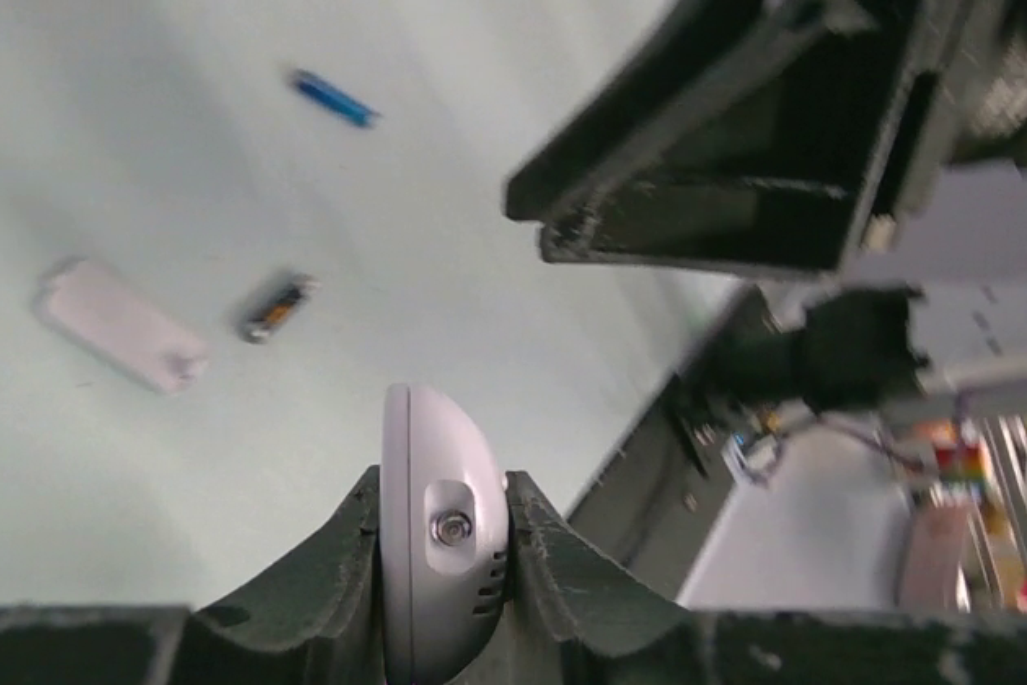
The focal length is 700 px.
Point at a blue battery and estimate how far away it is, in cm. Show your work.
Position in the image: (310, 82)
Opposite edges: (292, 74), (370, 121)
Span in pixels = sqrt((370 - 292)^2 + (121 - 74)^2) = 91 px
Real span ≈ 4.4 cm
Distance = focal length * real span / span in pixels = 700 * 4.4 / 91 = 33.8 cm
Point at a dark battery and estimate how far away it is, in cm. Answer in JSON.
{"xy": [261, 325], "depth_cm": 31.0}
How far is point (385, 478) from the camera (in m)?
0.101
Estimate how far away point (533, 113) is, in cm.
46.4
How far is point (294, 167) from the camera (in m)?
0.336
